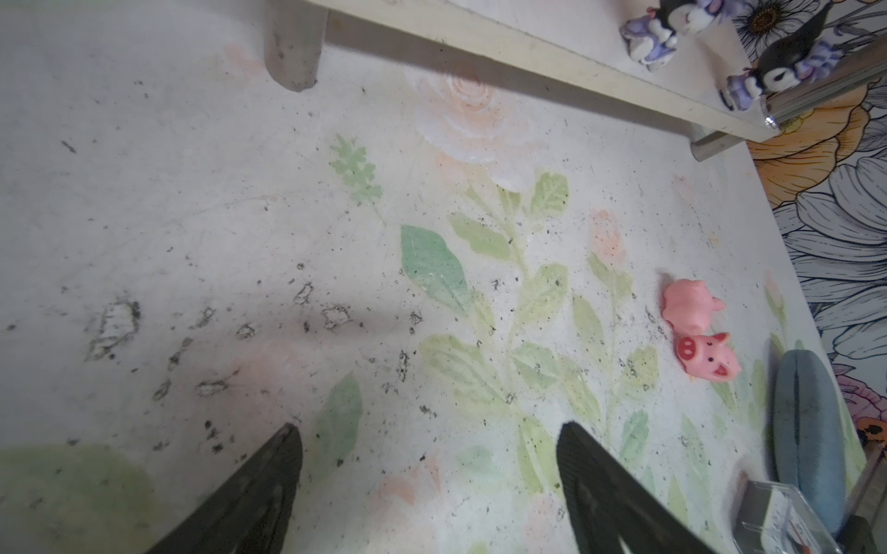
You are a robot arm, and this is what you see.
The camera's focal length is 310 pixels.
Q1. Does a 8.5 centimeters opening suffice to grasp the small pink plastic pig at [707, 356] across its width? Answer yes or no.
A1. yes

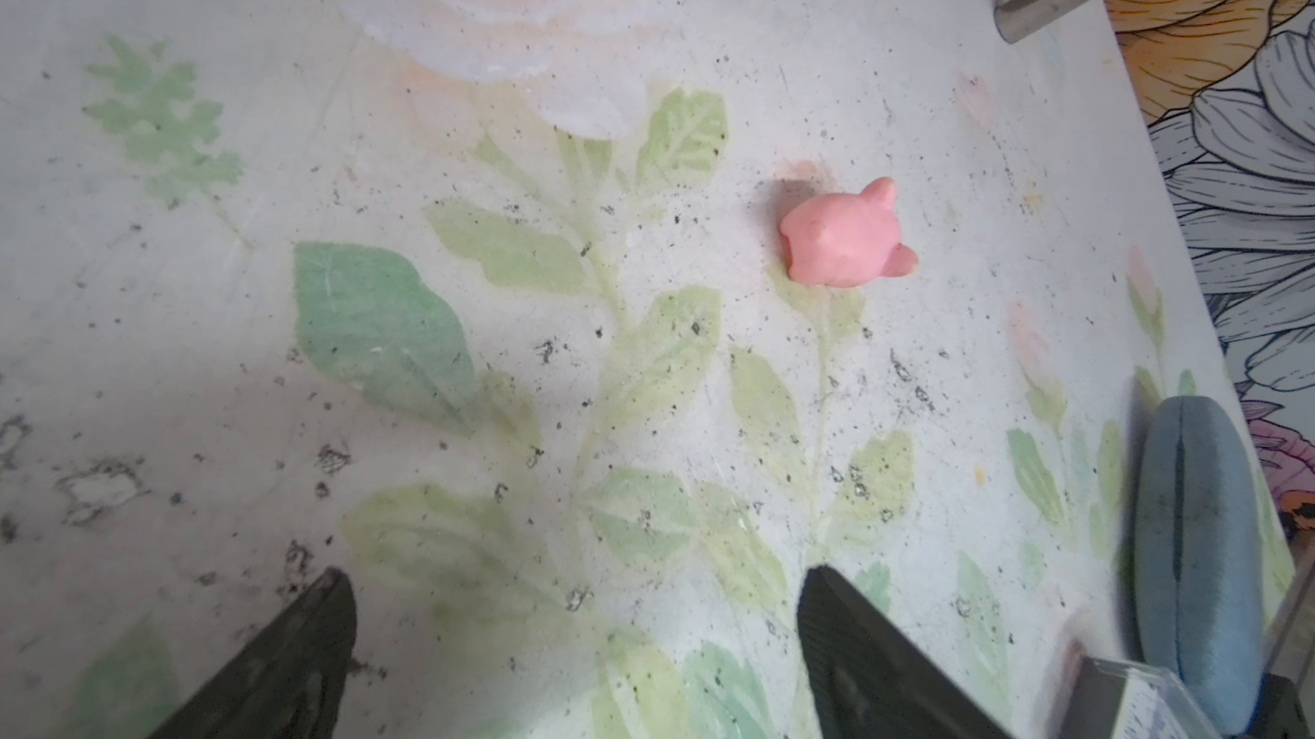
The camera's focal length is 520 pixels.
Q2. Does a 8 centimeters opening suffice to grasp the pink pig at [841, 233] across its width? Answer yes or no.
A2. yes

